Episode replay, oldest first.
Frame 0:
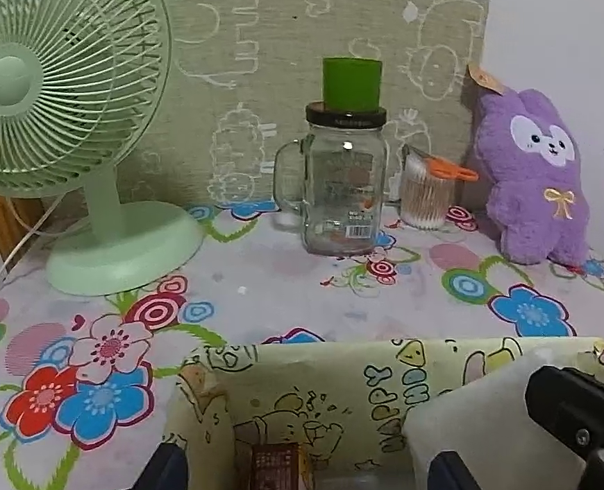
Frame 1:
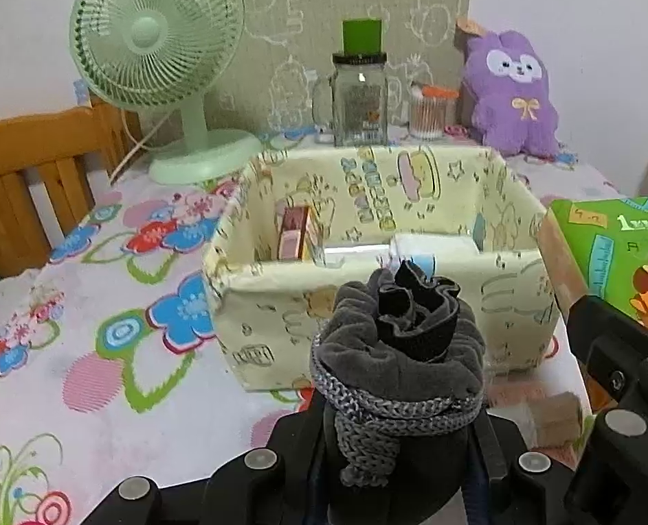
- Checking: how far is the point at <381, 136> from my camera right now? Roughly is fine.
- 22 inches.
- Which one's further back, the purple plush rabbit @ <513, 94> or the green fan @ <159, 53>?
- The purple plush rabbit.
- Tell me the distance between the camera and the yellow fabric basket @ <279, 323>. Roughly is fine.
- 9 inches.
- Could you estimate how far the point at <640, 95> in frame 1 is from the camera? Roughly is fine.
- 24 inches.
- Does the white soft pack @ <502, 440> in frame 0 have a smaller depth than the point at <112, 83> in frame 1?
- Yes.
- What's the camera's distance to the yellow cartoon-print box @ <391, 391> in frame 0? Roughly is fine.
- 6 inches.
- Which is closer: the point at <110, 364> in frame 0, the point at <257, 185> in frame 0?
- The point at <110, 364> in frame 0.
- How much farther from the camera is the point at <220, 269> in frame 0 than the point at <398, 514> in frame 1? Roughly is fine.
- 12 inches.
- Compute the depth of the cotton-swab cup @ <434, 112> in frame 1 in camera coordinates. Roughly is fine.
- 23 inches.
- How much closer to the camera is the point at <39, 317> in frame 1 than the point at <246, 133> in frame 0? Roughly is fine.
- 6 inches.
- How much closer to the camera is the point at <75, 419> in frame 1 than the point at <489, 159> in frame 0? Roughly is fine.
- 8 inches.
